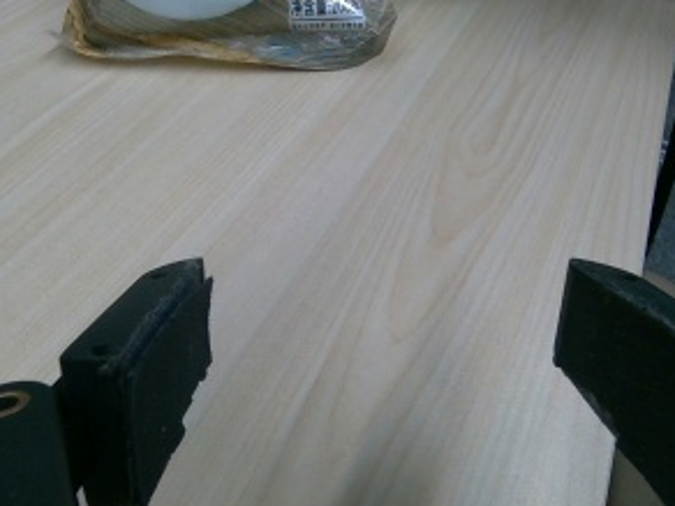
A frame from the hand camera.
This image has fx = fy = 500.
Q: Less than 7 inches between the lens and the spot at (49, 322)?
A: Yes
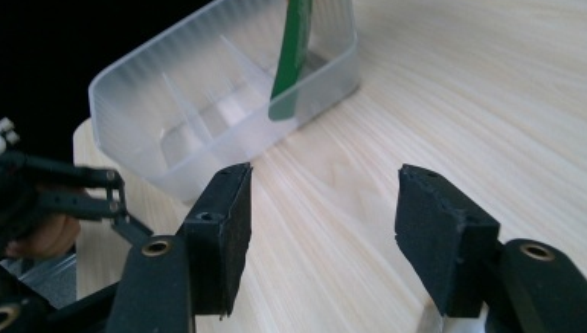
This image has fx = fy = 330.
Q: Less than 21 inches between the lens and the spot at (348, 122)?
A: Yes
